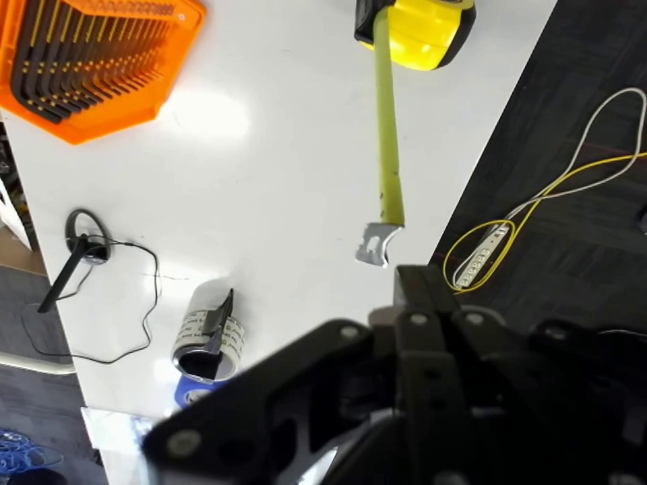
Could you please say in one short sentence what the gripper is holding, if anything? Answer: The gripper does not appear to be holding anything.
What's nearer the camera in this picture, point column 571, row 267 or the spot at column 208, row 344? Reply in plain English. Answer: The spot at column 208, row 344 is in front.
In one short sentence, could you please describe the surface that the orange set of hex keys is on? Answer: It is on a smooth, shiny white tabletop.
Find the distance between point column 538, row 124 and the camera. Reply in plain English. Answer: Point column 538, row 124 sits about 157.5 cm away.
Which is nearer to us in this shot, the metal hook at column 376, row 244 or point column 398, row 364? Reply in plain English. Answer: Point column 398, row 364 is the nearer one.
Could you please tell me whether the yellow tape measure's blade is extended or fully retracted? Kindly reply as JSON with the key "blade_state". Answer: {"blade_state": "extended"}
need distance the metal hook at column 376, row 244 to the spot at column 83, row 253
Reply in plain English. Answer: Somewhere around 48.3 cm.
